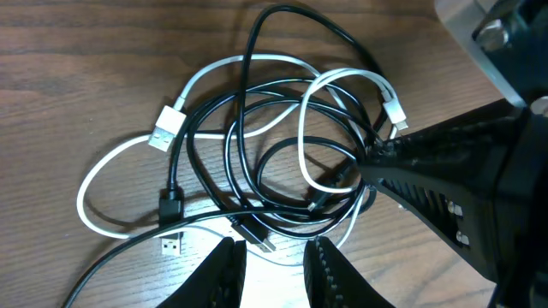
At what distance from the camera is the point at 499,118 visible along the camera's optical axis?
10.5 cm

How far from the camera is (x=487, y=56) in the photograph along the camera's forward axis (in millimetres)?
66

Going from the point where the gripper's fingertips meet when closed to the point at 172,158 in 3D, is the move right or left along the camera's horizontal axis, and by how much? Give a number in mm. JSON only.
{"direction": "left", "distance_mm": 65}

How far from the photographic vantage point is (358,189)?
199 mm

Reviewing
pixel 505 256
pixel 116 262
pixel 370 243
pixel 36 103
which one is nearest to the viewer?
pixel 505 256

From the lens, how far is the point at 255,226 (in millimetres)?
193

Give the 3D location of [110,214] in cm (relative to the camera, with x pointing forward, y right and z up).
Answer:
(17.6, -10.6, -3.8)

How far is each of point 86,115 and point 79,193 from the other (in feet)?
0.154

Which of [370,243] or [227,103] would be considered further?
[370,243]

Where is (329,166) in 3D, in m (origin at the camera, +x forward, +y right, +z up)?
(0.205, 0.039, -0.009)

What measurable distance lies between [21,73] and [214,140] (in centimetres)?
11.1

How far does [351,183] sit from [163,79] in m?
0.149

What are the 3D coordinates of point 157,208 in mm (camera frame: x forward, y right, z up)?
(182, -78, -35)

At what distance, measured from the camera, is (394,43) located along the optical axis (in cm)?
20.0

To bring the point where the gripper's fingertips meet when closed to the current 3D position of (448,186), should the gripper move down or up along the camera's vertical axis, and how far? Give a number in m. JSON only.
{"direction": "up", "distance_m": 0.022}

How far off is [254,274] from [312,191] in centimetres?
7.6

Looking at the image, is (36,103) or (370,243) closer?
(36,103)

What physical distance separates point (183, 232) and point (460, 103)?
0.233 metres

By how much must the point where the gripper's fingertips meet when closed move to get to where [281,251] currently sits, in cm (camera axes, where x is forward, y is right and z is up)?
(11.4, 0.4, -4.0)

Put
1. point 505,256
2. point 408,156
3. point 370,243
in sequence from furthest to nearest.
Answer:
point 370,243 > point 408,156 > point 505,256

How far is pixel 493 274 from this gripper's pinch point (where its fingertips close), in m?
0.088

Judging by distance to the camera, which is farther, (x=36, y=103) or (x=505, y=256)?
(x=36, y=103)

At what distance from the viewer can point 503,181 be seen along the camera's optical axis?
8.6cm

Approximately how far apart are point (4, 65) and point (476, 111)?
0.238 meters

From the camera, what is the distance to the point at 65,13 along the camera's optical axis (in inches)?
5.98

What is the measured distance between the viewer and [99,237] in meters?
0.177

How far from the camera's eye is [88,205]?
17.2 centimetres
